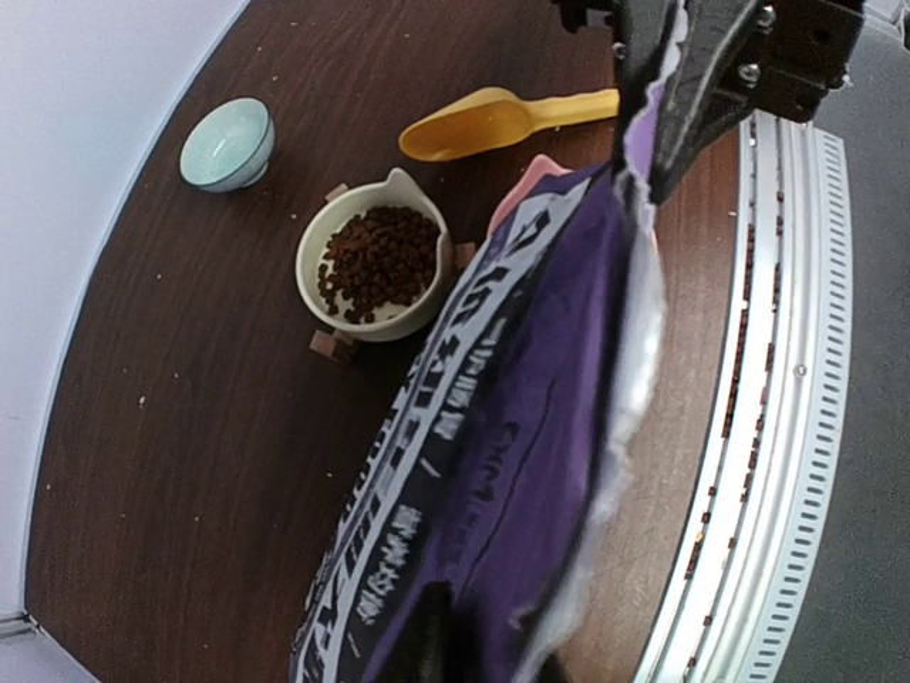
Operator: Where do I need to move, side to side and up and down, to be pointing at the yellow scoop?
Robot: right: 1.3 cm / up: 11.7 cm
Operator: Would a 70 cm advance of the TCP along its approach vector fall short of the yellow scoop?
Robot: no
